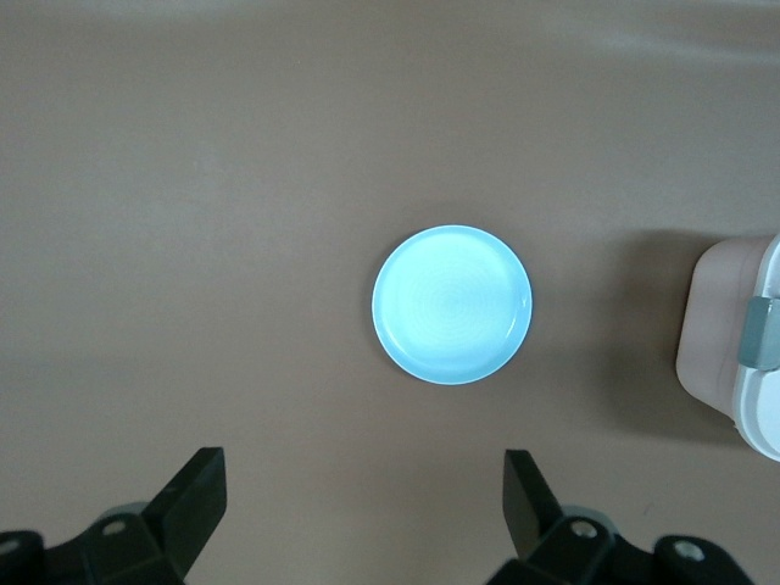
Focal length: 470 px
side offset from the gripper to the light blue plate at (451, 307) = right 78 mm
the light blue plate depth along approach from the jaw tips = 402 mm
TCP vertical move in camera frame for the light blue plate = up
